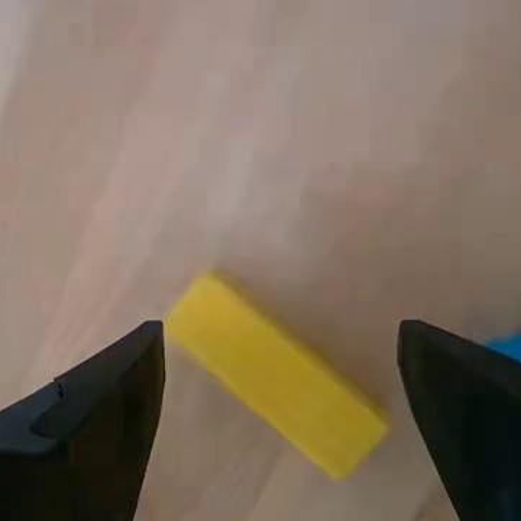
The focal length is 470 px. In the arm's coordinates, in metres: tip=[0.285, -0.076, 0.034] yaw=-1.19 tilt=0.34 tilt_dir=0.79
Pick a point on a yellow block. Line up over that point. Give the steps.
Yellow block: pixel (274, 374)
Going straight down, the gripper lands at: (283, 322)
Offset right in the image ≈ -0.003 m
Offset up in the image ≈ -0.015 m
Image right, in the arm's axes = (cos(yaw), sin(yaw)) = (cos(-1.19), sin(-1.19)) = (0.372, -0.928)
Image up, in the arm's axes = (-sin(yaw), cos(yaw)) = (0.928, 0.372)
Move = offset right * image right + offset up * image up = -0.003 * (0.372, -0.928) + (-0.015) * (0.928, 0.372) = (-0.015, -0.003) m
Goal = tip + move = (0.285, -0.076) + (-0.015, -0.003) = (0.270, -0.079) m
Distance to move = sqrt((-0.015)^2 + (-0.003)^2) = 0.015 m
Lined up before moving (within 0.02 m)? 0.015 < 0.02, so yes
